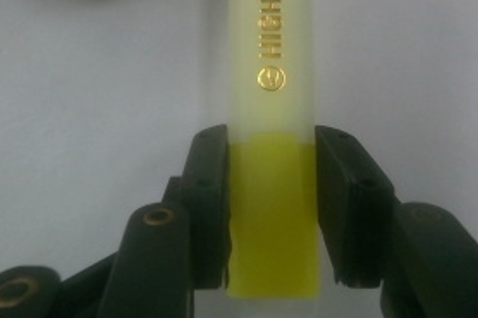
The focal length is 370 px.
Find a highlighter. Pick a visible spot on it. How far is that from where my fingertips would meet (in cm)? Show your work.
Where the fingertips would meet: pixel (267, 159), depth ≈ 11.4 cm
Highlighter: pixel (274, 232), depth ≈ 8.2 cm
Ahead = object depth - fingertip depth = 8.2 - 11.4 = -3.2 cm
Right of the fingertips ≈ -0.1 cm
Down from the fingertips ≈ 1.4 cm
Distance = √(ahead² + right² + down²) = √((-3.2)² + (-0.1)² + 1.4²) = 3.5 cm
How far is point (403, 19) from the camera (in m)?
0.133
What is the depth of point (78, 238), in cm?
10.8
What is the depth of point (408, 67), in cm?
12.9
